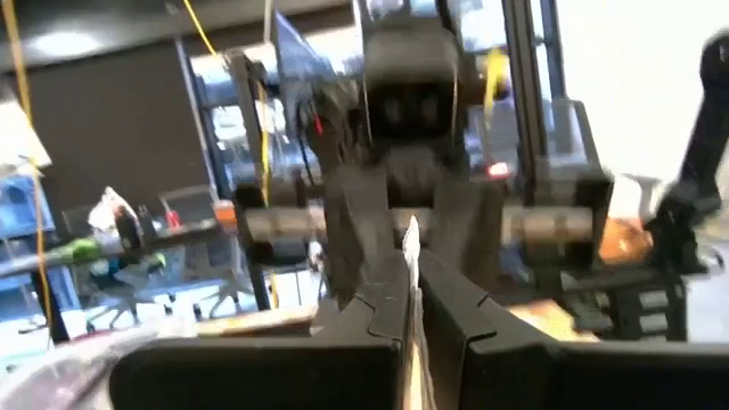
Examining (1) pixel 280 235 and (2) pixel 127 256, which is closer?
(1) pixel 280 235

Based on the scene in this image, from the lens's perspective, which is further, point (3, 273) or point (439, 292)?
point (3, 273)

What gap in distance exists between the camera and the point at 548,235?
0.18 metres

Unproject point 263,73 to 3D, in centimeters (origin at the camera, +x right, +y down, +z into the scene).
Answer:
(-35.4, -46.4, 124.9)

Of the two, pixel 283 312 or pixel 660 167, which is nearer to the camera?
pixel 283 312

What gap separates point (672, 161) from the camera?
9.882 ft

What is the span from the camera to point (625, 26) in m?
3.03

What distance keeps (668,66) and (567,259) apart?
3.80 m

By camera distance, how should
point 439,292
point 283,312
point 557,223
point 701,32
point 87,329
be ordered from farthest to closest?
point 87,329 → point 701,32 → point 283,312 → point 557,223 → point 439,292

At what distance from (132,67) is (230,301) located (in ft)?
7.45

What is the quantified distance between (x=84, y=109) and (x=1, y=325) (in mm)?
2207

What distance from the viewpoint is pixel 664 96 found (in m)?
2.98

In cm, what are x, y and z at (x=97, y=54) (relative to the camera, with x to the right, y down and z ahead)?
(-241.0, -139.0, 324.7)

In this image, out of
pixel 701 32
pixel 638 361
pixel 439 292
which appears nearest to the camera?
pixel 638 361

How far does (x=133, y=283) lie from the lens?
3.44 metres

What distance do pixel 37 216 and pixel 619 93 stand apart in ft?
17.31

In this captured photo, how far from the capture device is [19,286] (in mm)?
3426

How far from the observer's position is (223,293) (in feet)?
10.63

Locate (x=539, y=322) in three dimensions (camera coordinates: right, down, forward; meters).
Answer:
(0.313, 0.206, 0.670)

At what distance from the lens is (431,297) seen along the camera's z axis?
81 mm

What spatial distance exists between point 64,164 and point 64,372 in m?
3.83

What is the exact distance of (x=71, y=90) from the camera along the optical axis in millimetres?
3262

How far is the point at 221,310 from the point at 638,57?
4.15 meters
